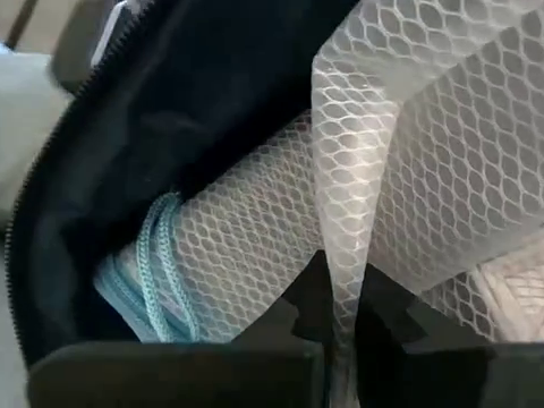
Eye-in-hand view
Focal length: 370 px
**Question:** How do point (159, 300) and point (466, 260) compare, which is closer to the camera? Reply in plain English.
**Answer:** Of point (159, 300) and point (466, 260), the one in front from the camera's view is point (466, 260).

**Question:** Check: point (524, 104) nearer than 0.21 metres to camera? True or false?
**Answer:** True.

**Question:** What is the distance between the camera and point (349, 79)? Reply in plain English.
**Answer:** In this image, the depth of point (349, 79) is roughly 0.093 metres.

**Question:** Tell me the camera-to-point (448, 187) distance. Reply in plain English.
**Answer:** Looking through the camera, point (448, 187) is about 0.102 metres away.

